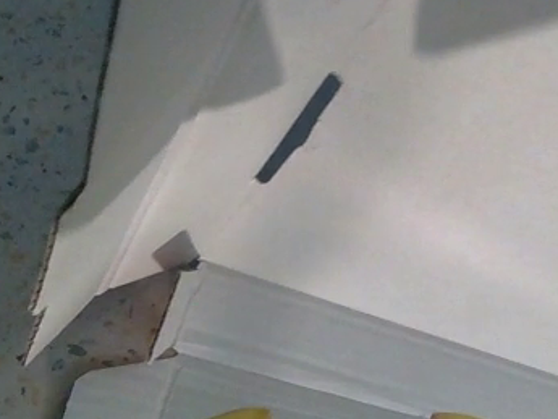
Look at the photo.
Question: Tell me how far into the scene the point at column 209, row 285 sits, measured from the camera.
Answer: 8 in

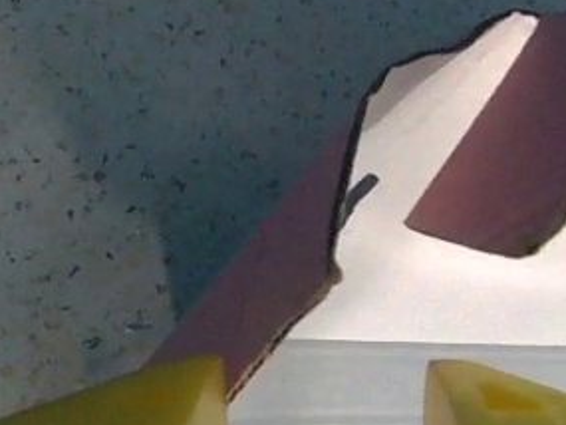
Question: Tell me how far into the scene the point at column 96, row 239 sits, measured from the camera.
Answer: 8 in

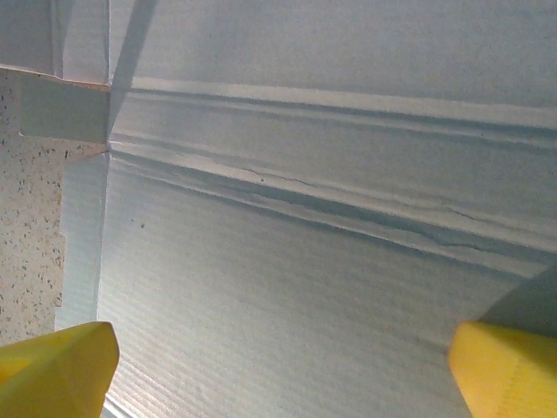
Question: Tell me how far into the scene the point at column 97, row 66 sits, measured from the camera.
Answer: 6 in

